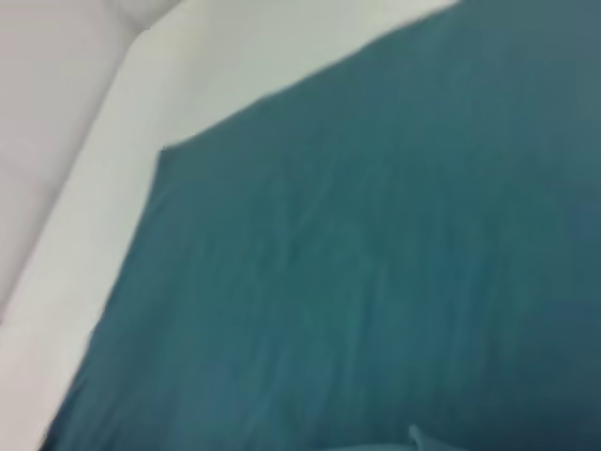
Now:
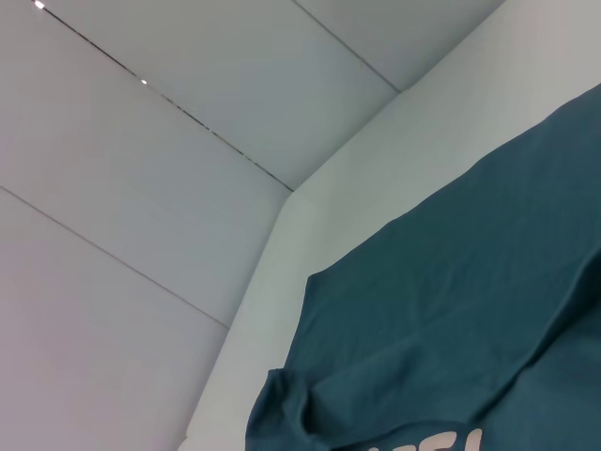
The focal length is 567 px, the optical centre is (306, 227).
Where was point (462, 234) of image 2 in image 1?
[348, 130]
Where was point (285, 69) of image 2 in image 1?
out of view
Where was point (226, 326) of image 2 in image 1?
[55, 192]
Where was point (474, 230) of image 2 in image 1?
[362, 128]
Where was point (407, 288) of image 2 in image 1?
[279, 184]
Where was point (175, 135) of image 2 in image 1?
out of view
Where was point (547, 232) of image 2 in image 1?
[448, 147]
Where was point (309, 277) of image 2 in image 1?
[159, 151]
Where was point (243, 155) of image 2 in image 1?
out of view
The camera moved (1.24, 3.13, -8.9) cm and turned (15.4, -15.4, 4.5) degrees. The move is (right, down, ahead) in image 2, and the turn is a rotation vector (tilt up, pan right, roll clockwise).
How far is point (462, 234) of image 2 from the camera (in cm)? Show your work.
Same point in image 1: (348, 130)
Lens distortion: small
Without the rotation = (348, 130) rotated by (-15.4, 15.4, -4.5) degrees = (506, 274)
Parallax in x = 506 − 462 = 44 px
Pixels from centre = 506 − 306 = 200 px
Depth = (focal length × move right − pixels from centre × move ahead) / parallax = (567 × 1.24 − 200 × (-8.9)) / 44 = (703.08 − (-1780)) / 44 = 2483.08 / 44 = 56.4 cm
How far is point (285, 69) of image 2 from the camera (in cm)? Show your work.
Same point in image 1: out of view, so can't triangulate
Estimated depth ≈ 106.3 cm
